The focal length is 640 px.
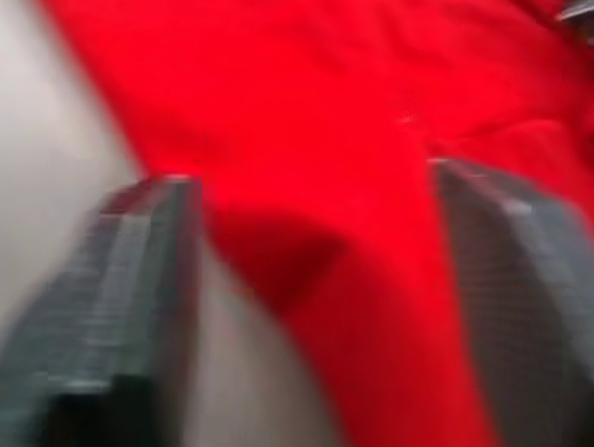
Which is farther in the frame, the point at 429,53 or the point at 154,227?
the point at 429,53

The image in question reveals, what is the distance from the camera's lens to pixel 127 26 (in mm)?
134

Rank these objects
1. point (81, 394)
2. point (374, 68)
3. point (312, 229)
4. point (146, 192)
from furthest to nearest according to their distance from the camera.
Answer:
point (374, 68) > point (312, 229) > point (146, 192) > point (81, 394)

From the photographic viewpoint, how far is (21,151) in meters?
0.117

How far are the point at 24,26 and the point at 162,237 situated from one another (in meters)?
0.086

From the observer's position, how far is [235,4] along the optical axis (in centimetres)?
15.3

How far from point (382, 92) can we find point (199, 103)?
0.157 ft

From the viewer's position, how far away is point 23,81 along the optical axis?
124mm

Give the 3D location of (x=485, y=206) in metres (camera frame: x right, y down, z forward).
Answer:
(0.023, -0.002, 0.079)

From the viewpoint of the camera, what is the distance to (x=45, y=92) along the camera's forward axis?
12.5cm

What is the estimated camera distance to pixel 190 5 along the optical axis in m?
0.146

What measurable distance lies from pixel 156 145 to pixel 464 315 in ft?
0.219

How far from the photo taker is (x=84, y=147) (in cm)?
12.3

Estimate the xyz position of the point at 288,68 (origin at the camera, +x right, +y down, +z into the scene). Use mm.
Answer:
(-2, -37, 147)

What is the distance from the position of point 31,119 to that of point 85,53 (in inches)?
0.76

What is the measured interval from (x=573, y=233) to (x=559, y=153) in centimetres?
12.0

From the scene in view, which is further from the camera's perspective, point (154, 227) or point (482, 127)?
point (482, 127)

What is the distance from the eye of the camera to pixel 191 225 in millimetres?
82

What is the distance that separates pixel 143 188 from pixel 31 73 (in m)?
0.061

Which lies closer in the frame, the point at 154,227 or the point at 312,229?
the point at 154,227

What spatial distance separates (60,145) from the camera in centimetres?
12.1

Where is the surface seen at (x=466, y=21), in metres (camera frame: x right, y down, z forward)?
(0.054, -0.064, 0.198)

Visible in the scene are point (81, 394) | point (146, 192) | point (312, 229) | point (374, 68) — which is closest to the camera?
point (81, 394)
